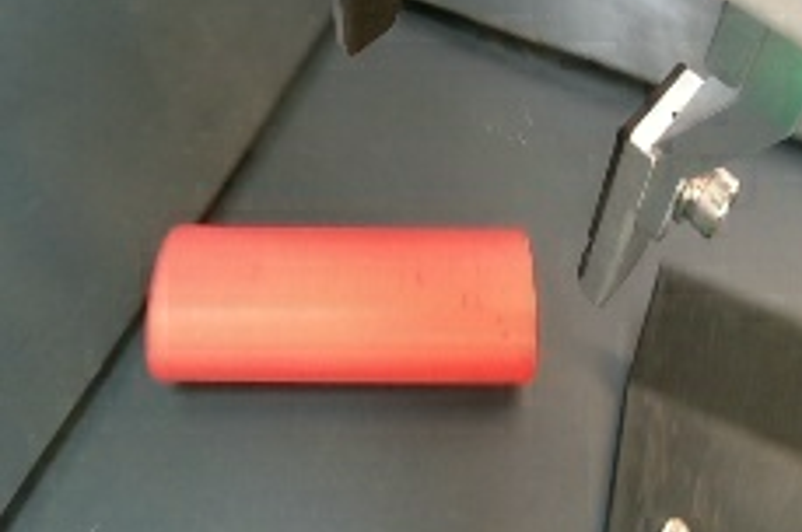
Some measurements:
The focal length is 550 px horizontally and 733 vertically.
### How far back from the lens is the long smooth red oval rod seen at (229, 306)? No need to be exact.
0.21 meters

